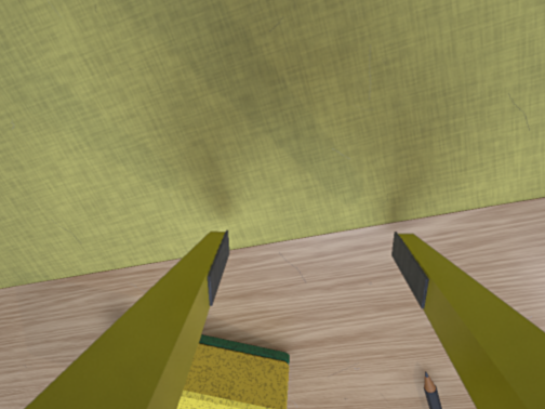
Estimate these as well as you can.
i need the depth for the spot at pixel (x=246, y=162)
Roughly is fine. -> 15 cm
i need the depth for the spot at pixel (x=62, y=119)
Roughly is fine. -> 15 cm
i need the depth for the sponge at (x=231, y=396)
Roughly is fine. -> 18 cm
